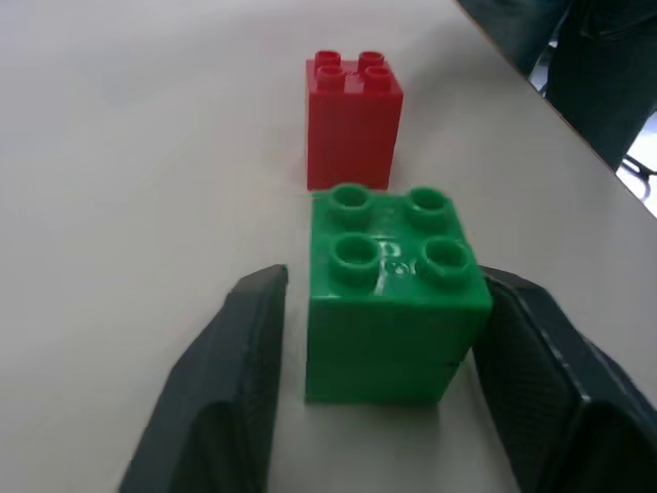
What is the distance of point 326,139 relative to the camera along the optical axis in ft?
0.45

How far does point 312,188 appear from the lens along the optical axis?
0.15 metres

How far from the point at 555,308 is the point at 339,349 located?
0.132ft

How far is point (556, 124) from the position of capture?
0.20 m

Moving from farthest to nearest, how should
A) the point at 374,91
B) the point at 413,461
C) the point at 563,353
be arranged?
the point at 374,91, the point at 413,461, the point at 563,353

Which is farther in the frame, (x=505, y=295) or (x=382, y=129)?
(x=382, y=129)

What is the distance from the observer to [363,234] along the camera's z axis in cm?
7.6

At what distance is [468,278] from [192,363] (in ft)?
0.16

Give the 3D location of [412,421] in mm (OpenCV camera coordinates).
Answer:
(19, 39, 90)

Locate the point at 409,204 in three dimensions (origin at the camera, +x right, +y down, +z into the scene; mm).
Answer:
(17, -9, 86)

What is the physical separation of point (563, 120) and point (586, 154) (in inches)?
1.36

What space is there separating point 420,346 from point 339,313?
0.02 m

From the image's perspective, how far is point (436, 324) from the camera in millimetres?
73

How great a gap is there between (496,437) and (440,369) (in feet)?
0.07

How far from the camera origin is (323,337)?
7.8cm

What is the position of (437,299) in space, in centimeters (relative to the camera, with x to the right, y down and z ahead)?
(1.9, 0.9, 7.1)

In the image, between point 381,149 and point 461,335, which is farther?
point 381,149

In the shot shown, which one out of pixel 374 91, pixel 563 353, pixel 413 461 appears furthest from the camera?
pixel 374 91

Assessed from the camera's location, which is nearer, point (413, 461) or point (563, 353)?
point (563, 353)

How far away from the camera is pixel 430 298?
0.07 metres

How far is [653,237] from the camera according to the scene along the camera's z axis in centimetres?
13.8

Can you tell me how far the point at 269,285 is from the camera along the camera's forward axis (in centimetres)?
8.1
